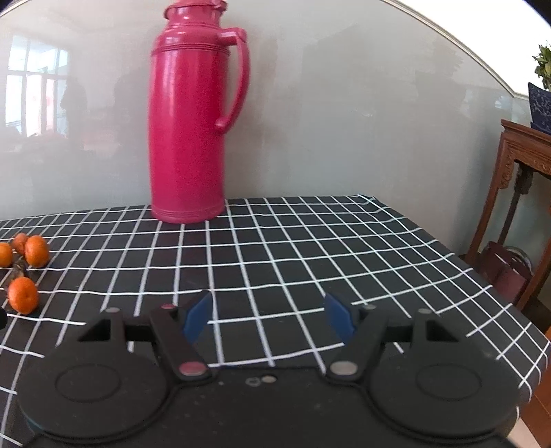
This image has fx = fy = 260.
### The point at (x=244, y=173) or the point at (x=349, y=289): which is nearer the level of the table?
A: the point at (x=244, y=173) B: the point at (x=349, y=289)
B

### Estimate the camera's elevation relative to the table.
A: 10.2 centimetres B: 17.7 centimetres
B

